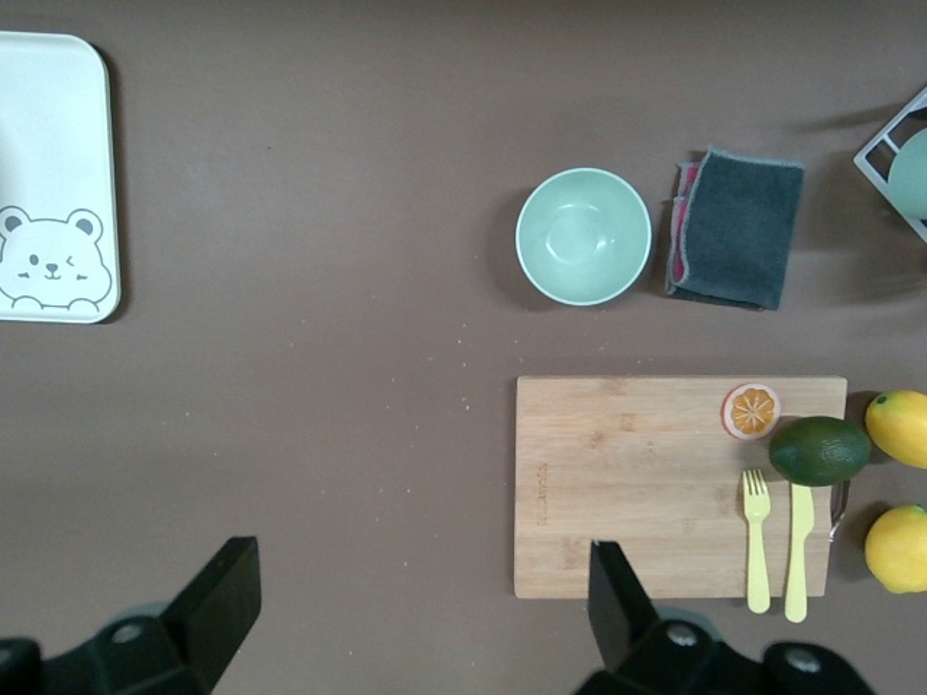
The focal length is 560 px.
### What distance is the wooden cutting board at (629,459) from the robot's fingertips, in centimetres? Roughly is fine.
approximately 44 cm

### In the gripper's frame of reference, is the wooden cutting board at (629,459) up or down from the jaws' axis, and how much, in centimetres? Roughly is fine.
10 cm down

